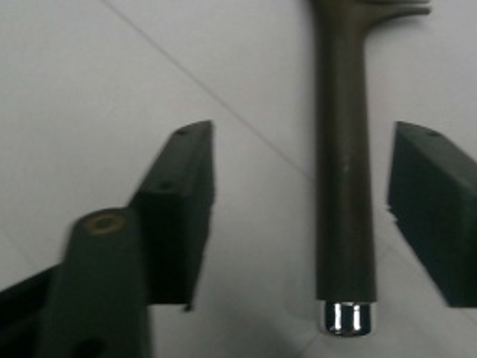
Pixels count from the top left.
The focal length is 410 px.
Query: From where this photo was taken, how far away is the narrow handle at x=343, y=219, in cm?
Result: 13.2 centimeters.
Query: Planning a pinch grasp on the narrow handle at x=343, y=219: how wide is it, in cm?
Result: 1.7 centimeters.
